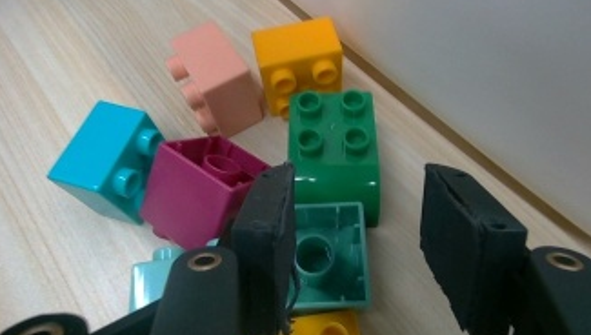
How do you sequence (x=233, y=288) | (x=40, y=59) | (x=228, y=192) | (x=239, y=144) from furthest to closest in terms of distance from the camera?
(x=40, y=59)
(x=239, y=144)
(x=228, y=192)
(x=233, y=288)

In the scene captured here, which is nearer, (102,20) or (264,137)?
(264,137)

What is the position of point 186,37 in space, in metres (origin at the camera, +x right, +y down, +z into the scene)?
(-0.041, -0.049, 0.154)

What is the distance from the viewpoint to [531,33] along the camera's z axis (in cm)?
9.3

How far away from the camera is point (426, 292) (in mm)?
131

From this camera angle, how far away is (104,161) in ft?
0.43

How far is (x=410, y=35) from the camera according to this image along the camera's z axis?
0.430 ft

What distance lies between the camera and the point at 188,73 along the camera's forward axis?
15.4 cm

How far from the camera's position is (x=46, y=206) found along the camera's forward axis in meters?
0.16

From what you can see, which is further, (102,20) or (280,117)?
(102,20)

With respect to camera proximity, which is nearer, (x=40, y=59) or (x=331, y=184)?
(x=331, y=184)

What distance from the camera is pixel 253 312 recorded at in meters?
0.08

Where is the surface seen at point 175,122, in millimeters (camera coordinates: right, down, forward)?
(-51, -19, 174)

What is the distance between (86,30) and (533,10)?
202 mm

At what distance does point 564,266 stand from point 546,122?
60 millimetres

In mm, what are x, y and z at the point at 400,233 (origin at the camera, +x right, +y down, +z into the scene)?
(38, 24, 141)

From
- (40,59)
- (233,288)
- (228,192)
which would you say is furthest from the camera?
(40,59)

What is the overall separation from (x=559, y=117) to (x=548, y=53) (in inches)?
0.77

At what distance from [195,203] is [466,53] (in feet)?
0.31

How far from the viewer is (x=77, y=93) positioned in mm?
186

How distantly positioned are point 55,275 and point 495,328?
0.471 feet

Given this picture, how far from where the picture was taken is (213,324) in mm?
55

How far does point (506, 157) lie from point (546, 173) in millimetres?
14
